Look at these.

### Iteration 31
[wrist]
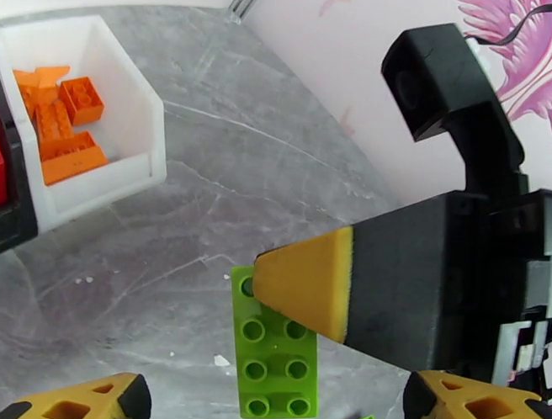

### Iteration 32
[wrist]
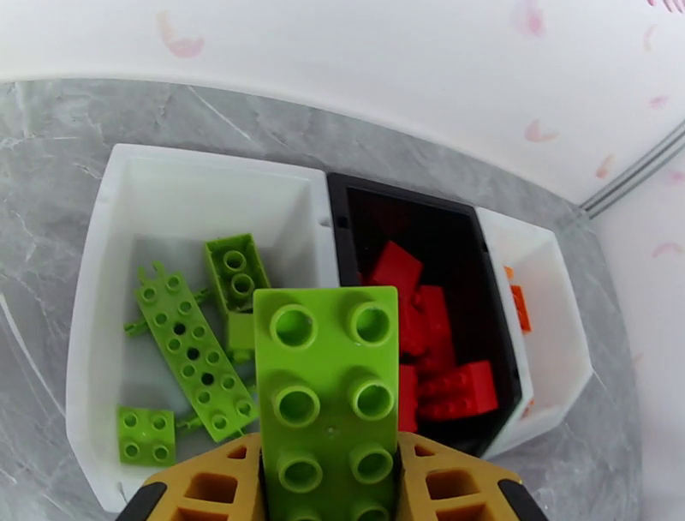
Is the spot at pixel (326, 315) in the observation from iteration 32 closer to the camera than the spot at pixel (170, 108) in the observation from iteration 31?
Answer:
Yes
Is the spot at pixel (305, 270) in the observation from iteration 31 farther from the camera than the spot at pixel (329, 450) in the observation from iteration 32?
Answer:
Yes

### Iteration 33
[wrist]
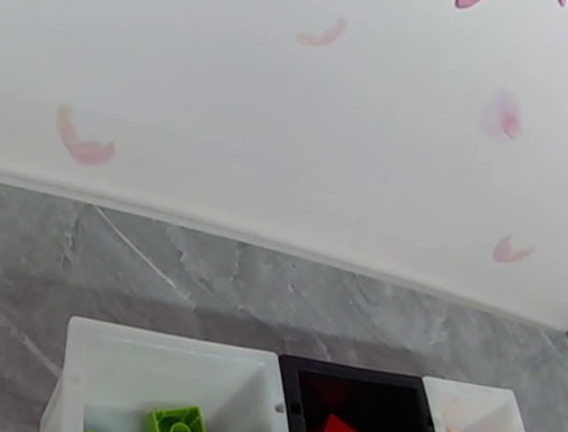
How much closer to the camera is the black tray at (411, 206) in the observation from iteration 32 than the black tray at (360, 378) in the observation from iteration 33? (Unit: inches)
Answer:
4.3
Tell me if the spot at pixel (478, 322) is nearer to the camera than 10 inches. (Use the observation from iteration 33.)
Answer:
No
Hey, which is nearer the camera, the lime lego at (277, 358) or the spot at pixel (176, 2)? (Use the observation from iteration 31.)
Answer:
lime lego at (277, 358)
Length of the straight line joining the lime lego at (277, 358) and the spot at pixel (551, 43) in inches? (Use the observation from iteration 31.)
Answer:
24.6
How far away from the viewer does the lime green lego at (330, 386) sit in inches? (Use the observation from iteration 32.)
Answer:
2.8
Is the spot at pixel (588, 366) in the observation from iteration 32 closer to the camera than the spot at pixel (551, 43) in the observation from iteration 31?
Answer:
Yes
